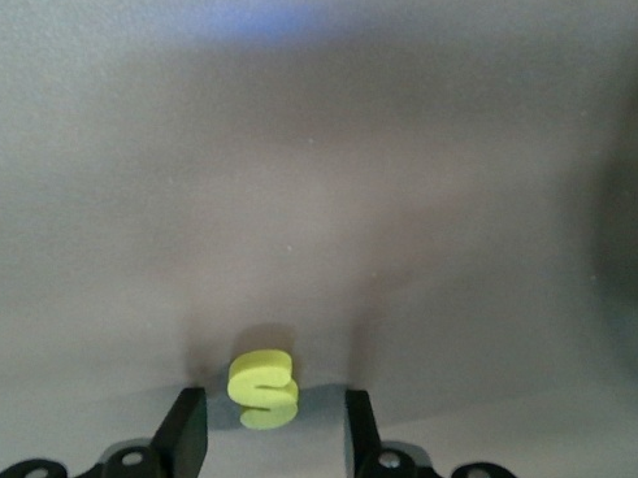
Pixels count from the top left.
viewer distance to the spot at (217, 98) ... 4.9 inches
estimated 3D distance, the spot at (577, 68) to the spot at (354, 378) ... 4.2 inches
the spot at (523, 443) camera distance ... 6.9 inches
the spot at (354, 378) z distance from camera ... 6.3 inches
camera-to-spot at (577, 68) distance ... 4.8 inches
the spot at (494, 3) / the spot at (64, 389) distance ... 6.5 inches
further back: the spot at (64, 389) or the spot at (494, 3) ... the spot at (64, 389)
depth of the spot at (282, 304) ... 5.8 inches
